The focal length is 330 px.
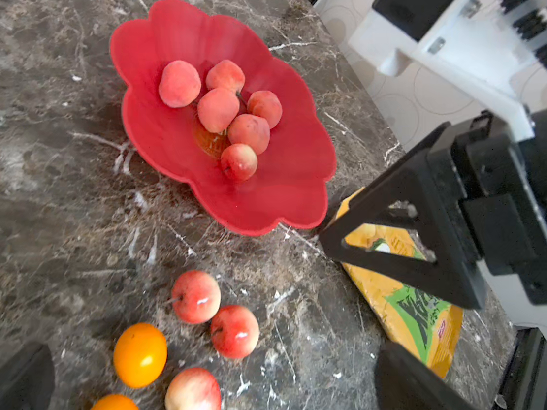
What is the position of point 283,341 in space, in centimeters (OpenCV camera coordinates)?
(0.5, 11.0, 30.7)

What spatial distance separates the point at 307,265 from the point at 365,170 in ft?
0.723

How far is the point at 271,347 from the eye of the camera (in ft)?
0.969

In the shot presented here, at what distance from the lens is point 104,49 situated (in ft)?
0.974

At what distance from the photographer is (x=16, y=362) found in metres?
0.077

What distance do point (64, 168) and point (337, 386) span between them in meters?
0.294

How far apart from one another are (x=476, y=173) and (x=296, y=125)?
0.267 metres

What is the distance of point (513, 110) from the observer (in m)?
0.157

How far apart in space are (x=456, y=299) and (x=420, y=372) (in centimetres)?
9.5

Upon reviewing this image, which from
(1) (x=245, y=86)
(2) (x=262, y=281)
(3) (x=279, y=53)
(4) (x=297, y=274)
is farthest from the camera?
(3) (x=279, y=53)

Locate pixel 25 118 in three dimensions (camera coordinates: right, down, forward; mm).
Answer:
(-193, -62, 222)

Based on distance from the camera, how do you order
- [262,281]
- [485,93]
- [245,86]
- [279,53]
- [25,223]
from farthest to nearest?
[279,53] > [245,86] > [262,281] > [25,223] > [485,93]

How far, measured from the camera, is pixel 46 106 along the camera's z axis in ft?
0.777

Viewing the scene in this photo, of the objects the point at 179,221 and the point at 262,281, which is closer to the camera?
the point at 179,221

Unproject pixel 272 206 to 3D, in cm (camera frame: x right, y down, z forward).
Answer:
(-0.4, 0.1, 32.8)

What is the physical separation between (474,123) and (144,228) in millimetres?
224

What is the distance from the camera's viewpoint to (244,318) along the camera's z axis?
0.250 metres

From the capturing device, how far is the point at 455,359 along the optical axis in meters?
0.469

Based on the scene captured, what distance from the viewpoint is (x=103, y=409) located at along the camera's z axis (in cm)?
17.8

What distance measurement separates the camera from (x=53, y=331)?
7.54 inches

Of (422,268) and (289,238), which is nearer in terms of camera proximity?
(422,268)

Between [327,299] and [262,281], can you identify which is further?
[327,299]

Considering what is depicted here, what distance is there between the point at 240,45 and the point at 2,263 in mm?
319
